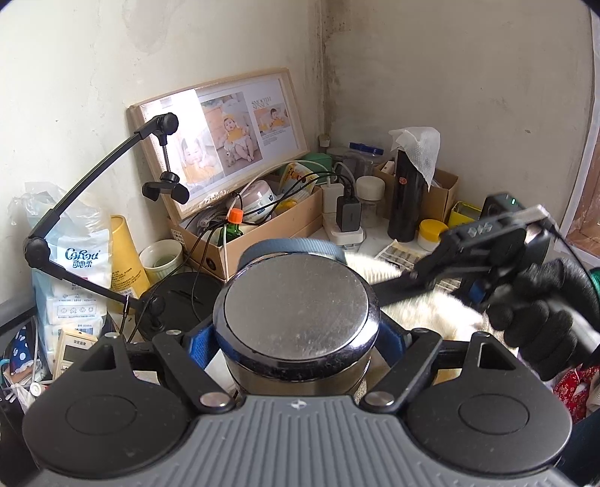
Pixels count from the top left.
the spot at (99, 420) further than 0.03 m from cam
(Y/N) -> Y
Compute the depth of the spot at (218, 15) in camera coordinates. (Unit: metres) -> It's roughly 0.402 m from the lens.
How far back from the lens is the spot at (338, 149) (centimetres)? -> I'd estimate 75.0 cm.
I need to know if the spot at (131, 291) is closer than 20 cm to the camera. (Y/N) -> N
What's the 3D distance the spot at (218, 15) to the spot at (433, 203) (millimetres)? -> They're about 611 mm apart.
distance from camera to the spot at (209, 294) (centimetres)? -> I'd estimate 43.2 cm.
